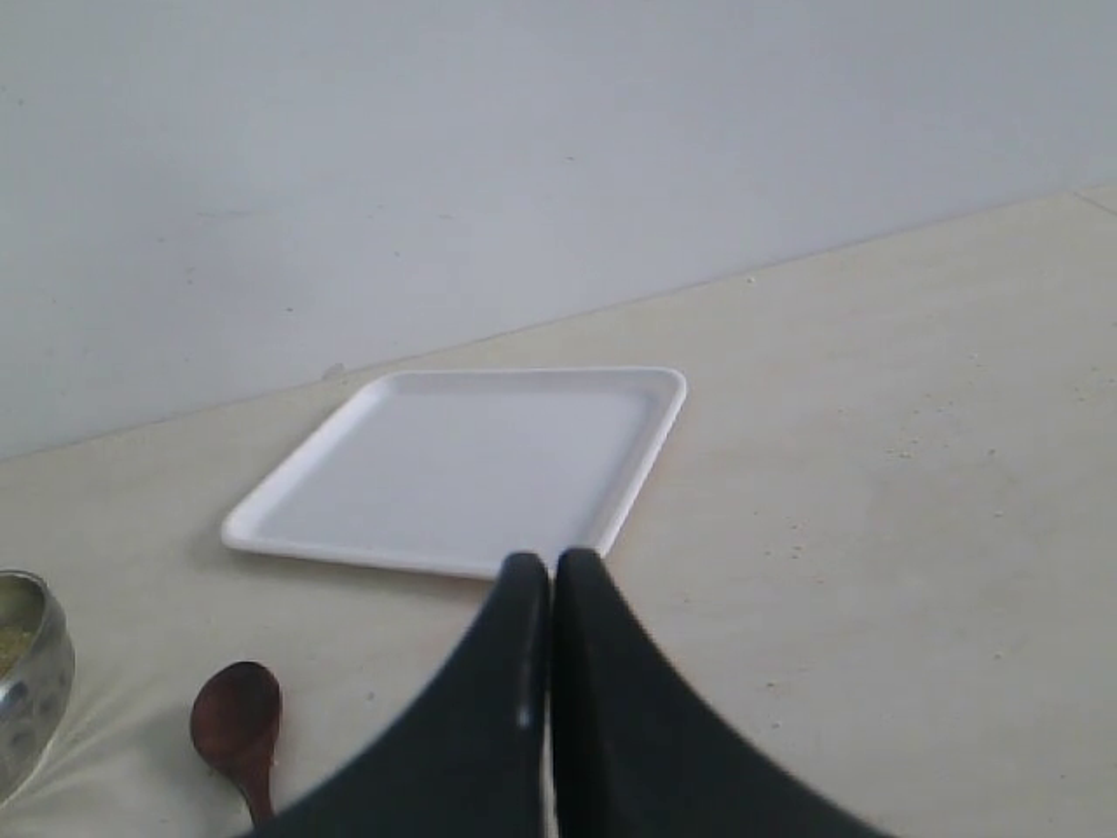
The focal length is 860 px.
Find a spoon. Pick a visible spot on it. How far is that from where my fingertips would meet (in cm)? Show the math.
Where the fingertips would meet: at (551, 611), depth ≈ 12.0 cm
Spoon: at (238, 706), depth ≈ 39.2 cm
Forward = object depth − fingertip depth = 39.2 − 12.0 = 27.2 cm
Right of the fingertips ≈ -14.3 cm
Down from the fingertips ≈ 11.4 cm
Distance = √(forward² + right² + down²) = √(27.2² + (-14.3)² + 11.4²) = 32.8 cm
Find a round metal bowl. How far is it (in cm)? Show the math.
Location: (37, 681)
Edges: (37, 576), (37, 760)
Size in pixels = 760 − 576 = 184 px
Physical size ≈ 8.6 cm
Depth = focal length × physical size / size in pixels = 860 × 8.6 / 184 = 40.2 cm
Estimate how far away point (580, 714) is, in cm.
8.1
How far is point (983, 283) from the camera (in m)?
0.576
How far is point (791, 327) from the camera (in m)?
0.592
